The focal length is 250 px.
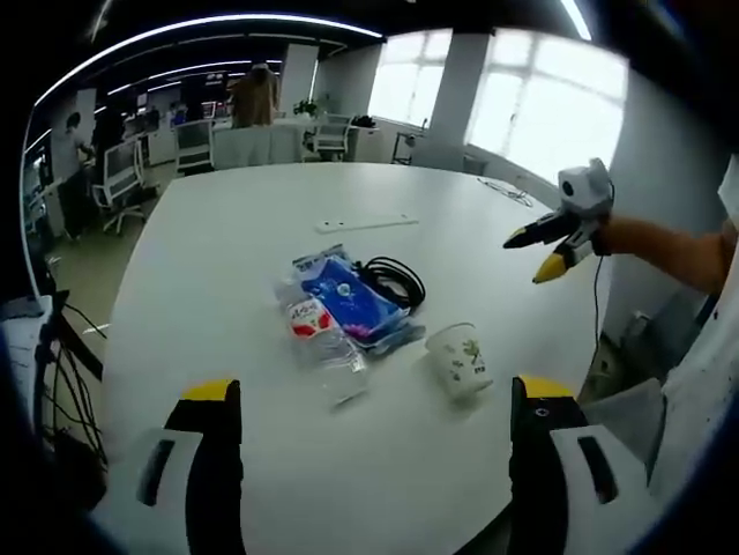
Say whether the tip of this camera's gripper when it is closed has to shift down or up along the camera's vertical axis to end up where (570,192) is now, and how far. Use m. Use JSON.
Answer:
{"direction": "up", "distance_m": 0.162}

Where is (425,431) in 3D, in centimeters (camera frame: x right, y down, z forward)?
(5.6, 17.7, 22.9)

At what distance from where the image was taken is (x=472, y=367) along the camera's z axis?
9.71 inches

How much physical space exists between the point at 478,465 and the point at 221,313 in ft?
1.277

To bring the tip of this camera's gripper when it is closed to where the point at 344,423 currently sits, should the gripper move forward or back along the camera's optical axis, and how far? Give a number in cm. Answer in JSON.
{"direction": "forward", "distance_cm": 9.9}

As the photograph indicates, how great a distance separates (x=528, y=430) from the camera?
60 millimetres

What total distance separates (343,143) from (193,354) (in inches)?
134.59

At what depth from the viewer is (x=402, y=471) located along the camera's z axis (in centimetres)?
18.8

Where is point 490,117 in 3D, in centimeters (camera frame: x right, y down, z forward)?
(133.5, -183.8, 218.2)

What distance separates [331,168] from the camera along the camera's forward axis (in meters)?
0.946

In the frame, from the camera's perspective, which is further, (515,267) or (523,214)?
(523,214)

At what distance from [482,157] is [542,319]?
2630mm

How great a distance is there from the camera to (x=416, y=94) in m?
2.975

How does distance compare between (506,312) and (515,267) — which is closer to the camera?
(506,312)

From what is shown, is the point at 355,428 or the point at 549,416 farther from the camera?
the point at 355,428

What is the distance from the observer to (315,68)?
13.435ft

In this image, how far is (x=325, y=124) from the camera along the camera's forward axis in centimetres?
276.3

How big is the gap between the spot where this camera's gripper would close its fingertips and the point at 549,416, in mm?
92

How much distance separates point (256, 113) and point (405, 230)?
232.8cm

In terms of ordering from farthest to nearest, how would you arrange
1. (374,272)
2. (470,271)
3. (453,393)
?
(470,271) > (374,272) > (453,393)

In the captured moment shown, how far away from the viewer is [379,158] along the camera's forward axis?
347.5cm

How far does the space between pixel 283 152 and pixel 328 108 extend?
5414mm

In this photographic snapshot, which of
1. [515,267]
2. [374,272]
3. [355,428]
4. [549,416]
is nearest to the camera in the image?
[549,416]

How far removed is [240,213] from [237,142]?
1.977ft

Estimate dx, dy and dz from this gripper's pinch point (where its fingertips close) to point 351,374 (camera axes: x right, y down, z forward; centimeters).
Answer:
(-2.4, 5.7, 12.3)

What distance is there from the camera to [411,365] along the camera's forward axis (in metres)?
0.299

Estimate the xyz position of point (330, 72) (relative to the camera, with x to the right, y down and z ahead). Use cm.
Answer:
(-113.1, -503.3, 442.9)
